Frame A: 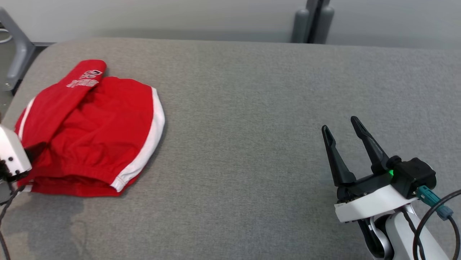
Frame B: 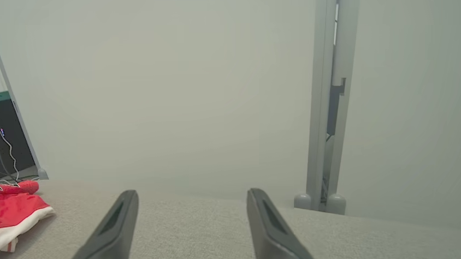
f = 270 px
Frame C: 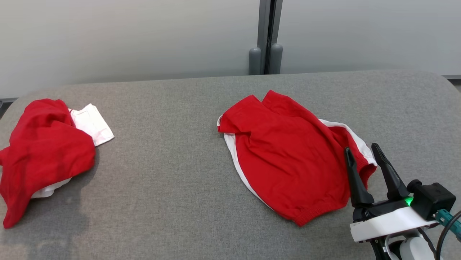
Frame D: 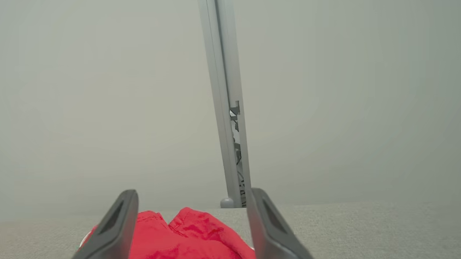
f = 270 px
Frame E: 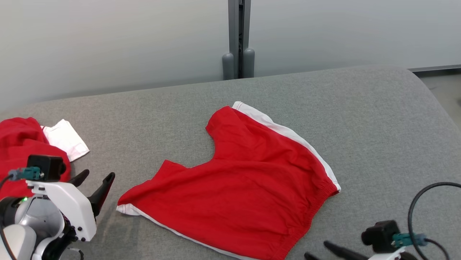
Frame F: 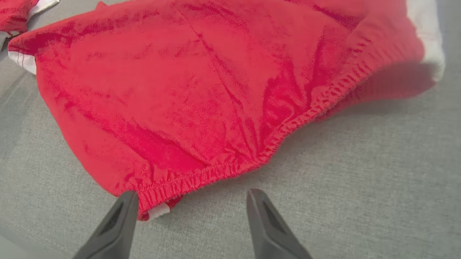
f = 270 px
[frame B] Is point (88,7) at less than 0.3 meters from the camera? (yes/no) No.
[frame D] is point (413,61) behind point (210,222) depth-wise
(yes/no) Yes.
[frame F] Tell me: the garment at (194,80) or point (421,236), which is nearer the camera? Point (421,236).
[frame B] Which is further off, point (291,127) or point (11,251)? Point (291,127).
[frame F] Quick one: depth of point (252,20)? 0.205 meters.
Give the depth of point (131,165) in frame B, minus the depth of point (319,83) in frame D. 0.128 meters.
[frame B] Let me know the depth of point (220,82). 0.650 meters.
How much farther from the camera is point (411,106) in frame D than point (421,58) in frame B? 0.137 meters.
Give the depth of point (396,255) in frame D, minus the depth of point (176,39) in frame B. -0.333 meters.
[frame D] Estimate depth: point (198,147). 0.727 meters.
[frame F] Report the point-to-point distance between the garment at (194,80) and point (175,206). 0.094 meters.
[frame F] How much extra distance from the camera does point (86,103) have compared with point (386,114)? 0.051 meters.
